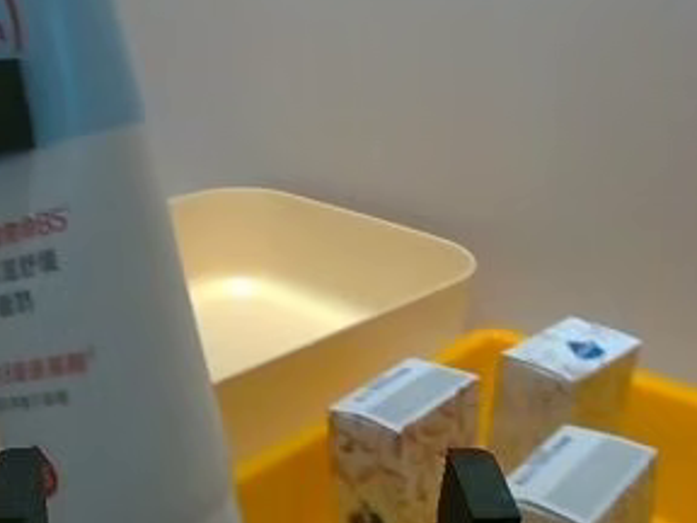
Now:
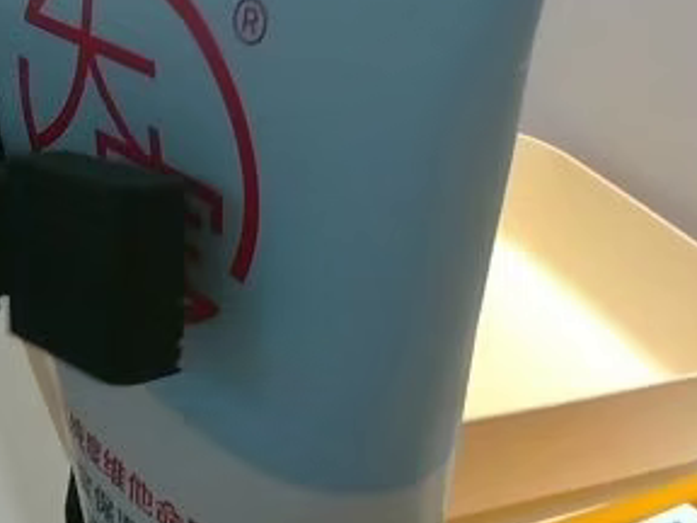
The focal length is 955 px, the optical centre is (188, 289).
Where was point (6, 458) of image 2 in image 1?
out of view
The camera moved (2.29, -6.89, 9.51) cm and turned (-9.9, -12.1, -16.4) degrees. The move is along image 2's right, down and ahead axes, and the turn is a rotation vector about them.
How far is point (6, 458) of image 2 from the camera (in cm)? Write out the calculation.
Same point in image 1: out of view, so can't triangulate
Estimated depth ≈ 41.9 cm
